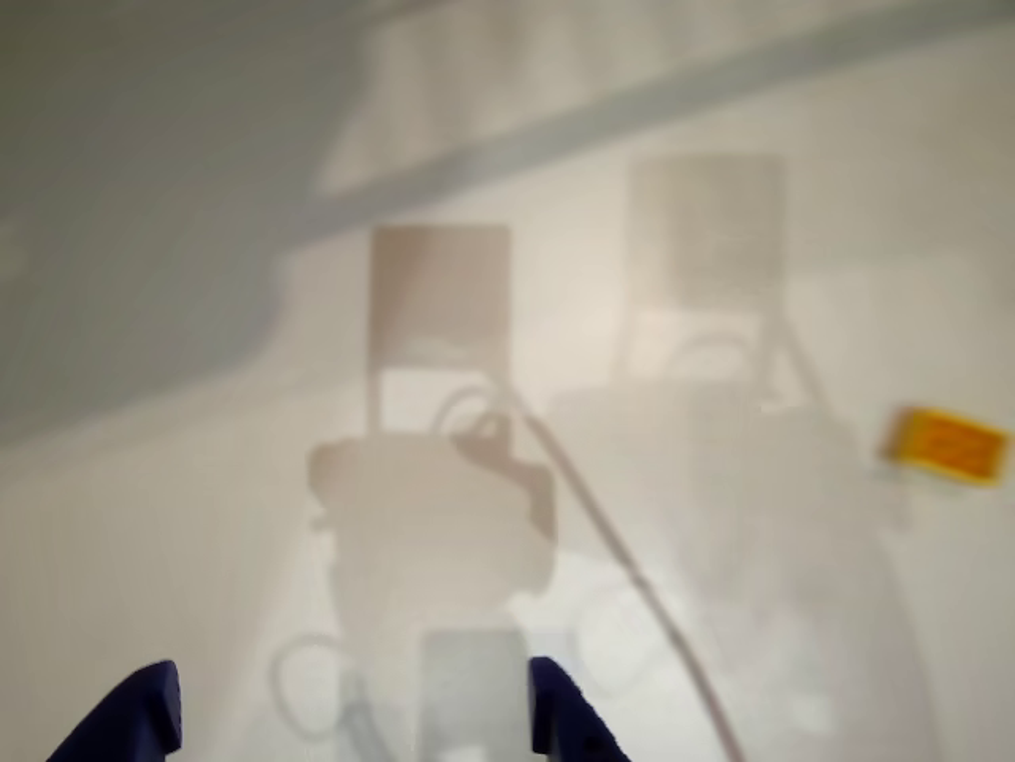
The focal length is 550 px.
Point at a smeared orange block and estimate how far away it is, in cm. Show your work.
Position in the image: (950, 443)
Edge pixels: (936, 474), (954, 413)
Size in the image = sqrt((954 - 936)^2 + (474 - 413)^2) = 64 px
Real size: about 2.1 cm
Depth = focal length * real size / size in the image = 550 * 2.1 / 64 = 18.0 cm
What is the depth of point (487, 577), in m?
0.21
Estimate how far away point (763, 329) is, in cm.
19.3
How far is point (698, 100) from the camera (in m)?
0.20
